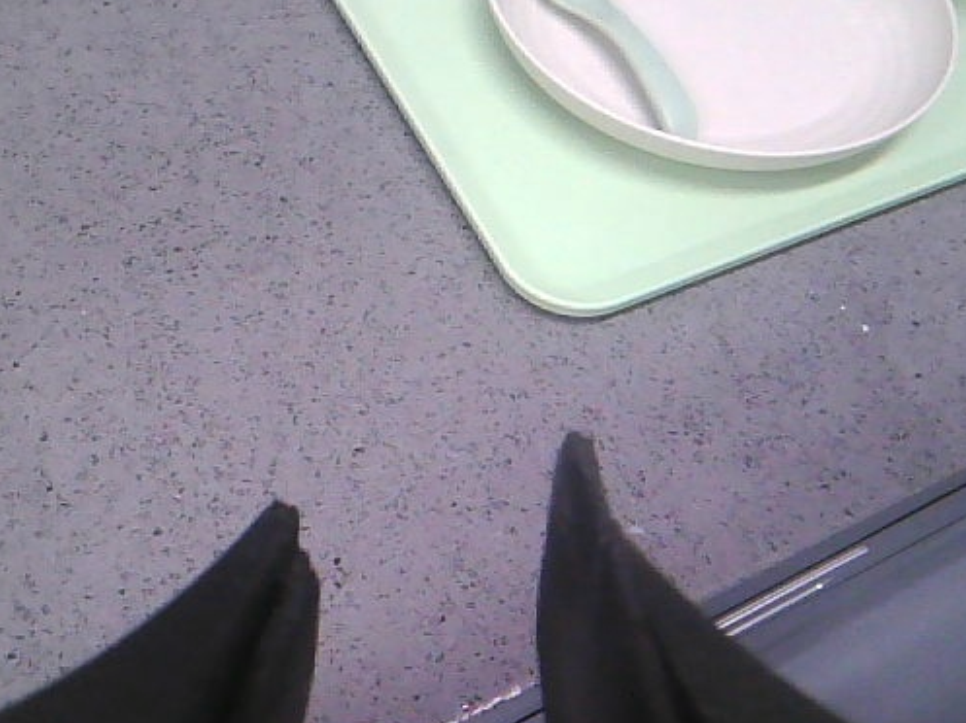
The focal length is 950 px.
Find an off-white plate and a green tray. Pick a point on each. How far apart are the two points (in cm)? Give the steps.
Off-white plate: at (807, 43), depth ≈ 47.6 cm
Green tray: at (595, 226), depth ≈ 40.3 cm
Difference in the image plane ≈ 15.3 cm
Depth difference = 47.6 − 40.3 = 7.3 cm
Distance = √(difference in the image plane² + depth difference²) = √(15.3² + 7.3²) = 17.0 cm
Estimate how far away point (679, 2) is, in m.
0.48
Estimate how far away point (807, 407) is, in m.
0.37
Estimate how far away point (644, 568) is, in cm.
10.2
